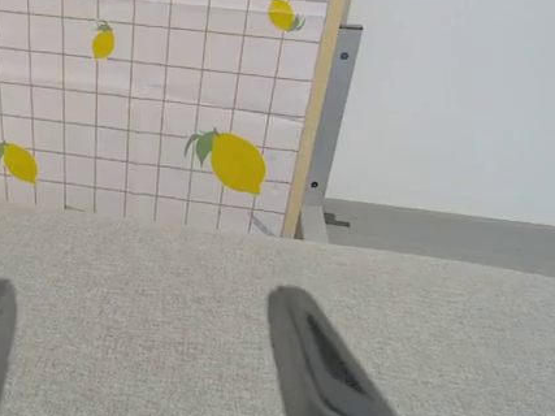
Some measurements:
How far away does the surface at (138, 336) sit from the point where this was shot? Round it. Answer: Around 33cm.
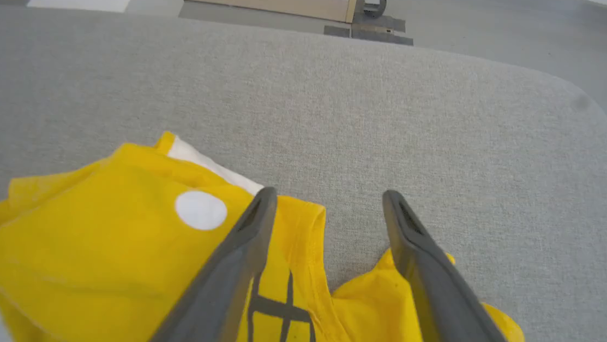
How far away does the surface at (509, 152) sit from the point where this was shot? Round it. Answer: Around 22cm.
